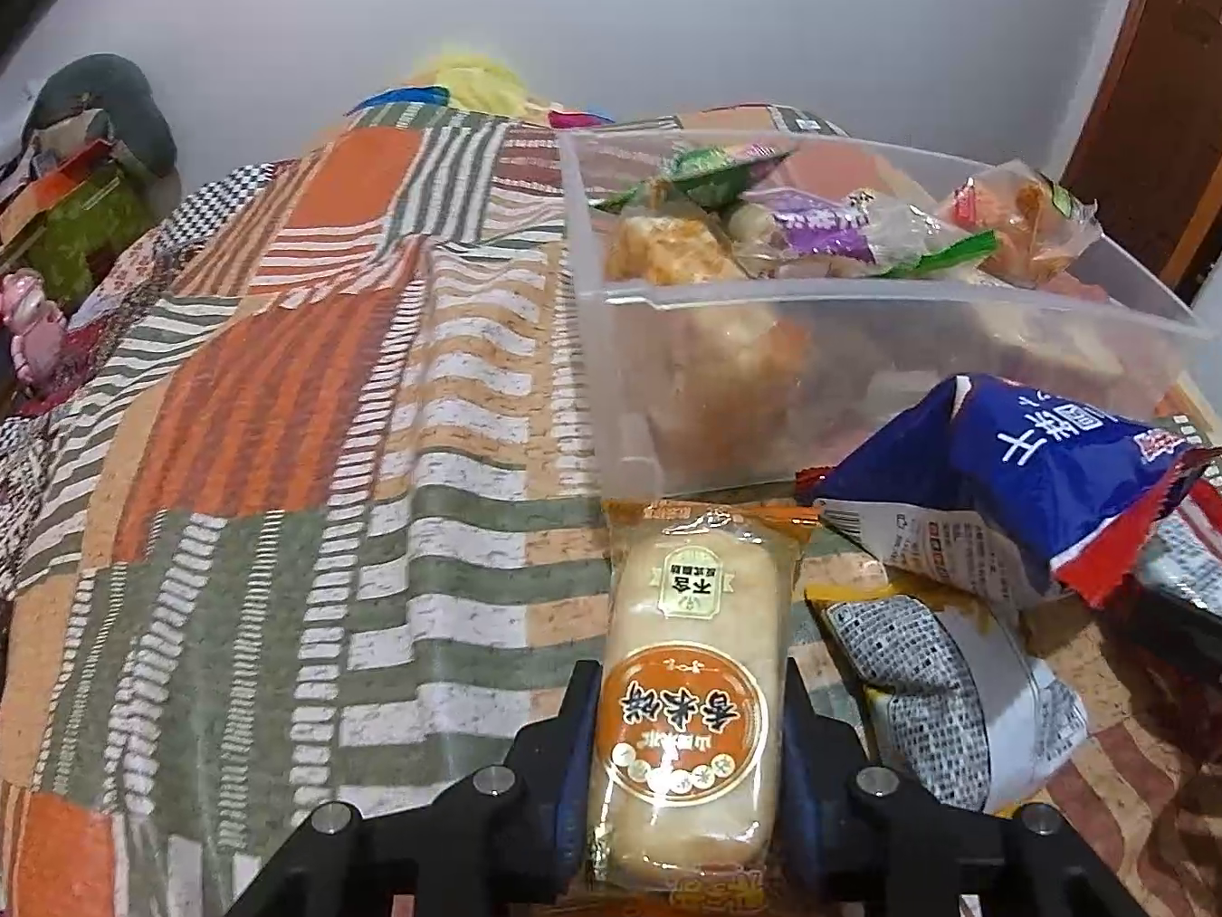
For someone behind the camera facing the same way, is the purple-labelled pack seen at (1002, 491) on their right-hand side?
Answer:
yes
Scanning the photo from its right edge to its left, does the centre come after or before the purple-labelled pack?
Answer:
after
